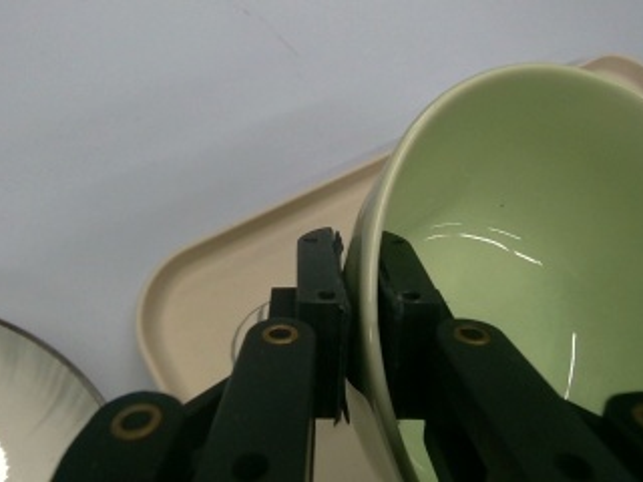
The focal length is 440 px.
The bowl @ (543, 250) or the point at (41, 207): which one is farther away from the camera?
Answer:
Farther: the point at (41, 207)
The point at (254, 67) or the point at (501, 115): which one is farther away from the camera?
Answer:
Farther: the point at (254, 67)
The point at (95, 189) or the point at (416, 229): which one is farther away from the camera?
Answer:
Farther: the point at (95, 189)
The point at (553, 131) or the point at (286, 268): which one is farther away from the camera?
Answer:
Farther: the point at (286, 268)
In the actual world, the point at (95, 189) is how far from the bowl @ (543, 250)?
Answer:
They're about 18.7 centimeters apart.
